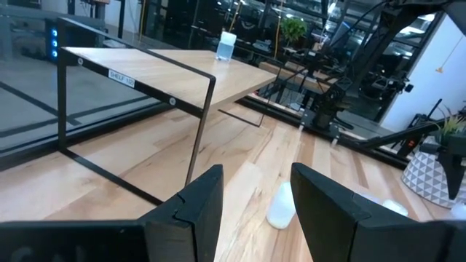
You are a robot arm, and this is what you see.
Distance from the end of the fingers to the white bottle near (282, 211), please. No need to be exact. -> about 23 cm
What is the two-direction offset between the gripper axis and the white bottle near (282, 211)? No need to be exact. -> right: 5 cm, down: 15 cm
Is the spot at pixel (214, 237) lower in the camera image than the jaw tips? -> yes
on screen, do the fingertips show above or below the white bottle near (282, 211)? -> above
